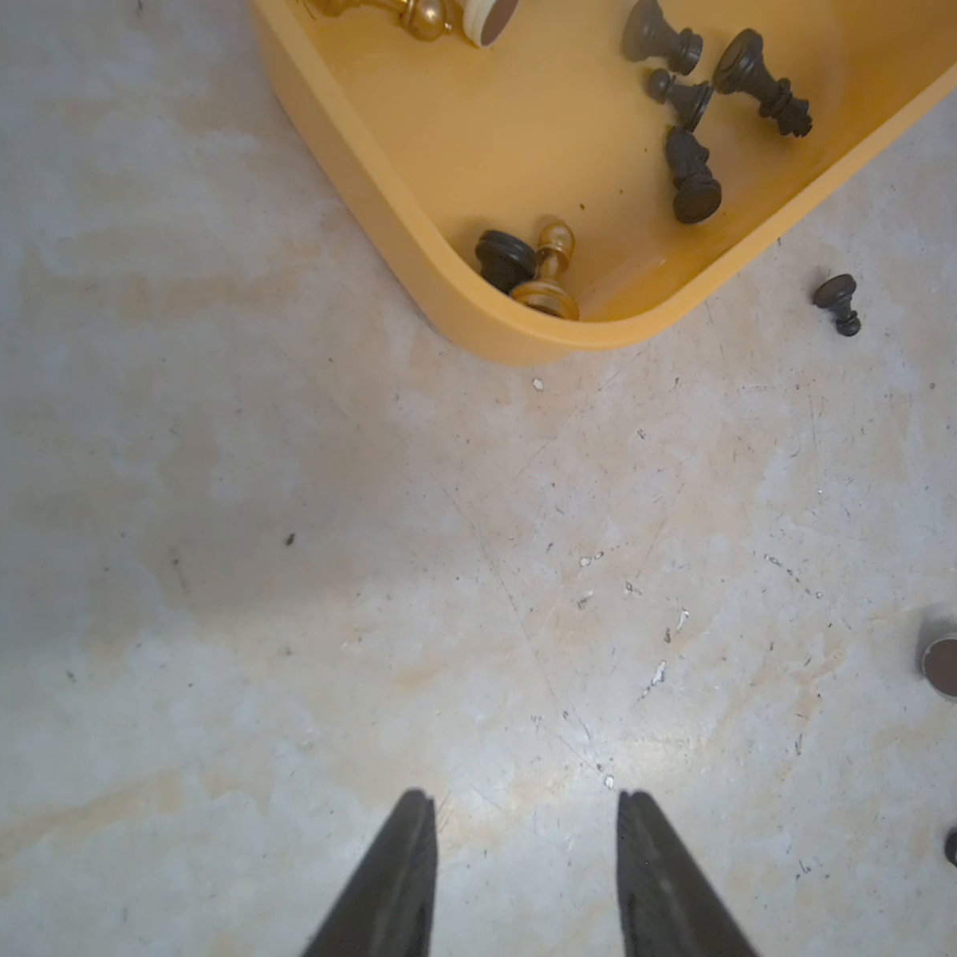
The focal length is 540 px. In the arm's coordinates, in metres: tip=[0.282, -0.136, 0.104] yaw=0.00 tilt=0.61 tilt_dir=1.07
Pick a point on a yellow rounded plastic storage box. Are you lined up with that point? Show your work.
Yellow rounded plastic storage box: pixel (458, 141)
Going straight down, the gripper lands at: (421, 671)
Gap right in the image ≈ 0.011 m
Gap up in the image ≈ 0.170 m
Image right, in the arm's axes = (cos(yaw), sin(yaw)) = (cos(0.00), sin(0.00)) = (1.000, 0.000)
Image up, in the arm's axes = (-sin(yaw), cos(yaw)) = (0.000, 1.000)
Move = gap right × image right + gap up × image up = 0.011 × (1.000, 0.000) + 0.170 × (0.000, 1.000) = (0.011, 0.170) m
Target = tip + move = (0.282, -0.136) + (0.011, 0.170) = (0.293, 0.034) m
Distance to move = √(0.011² + 0.170²) = 0.170 m
Lined up (within 0.02 m)? 0.170 ≥ 0.02, so no
